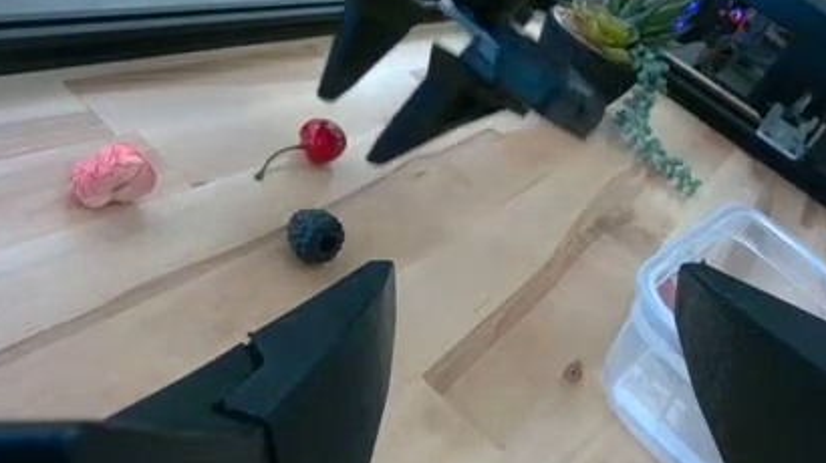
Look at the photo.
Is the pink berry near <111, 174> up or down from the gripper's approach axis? Down.
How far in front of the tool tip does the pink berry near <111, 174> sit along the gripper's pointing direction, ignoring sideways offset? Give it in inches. Approx. 5.6 in.
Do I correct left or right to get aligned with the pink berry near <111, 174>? Left.
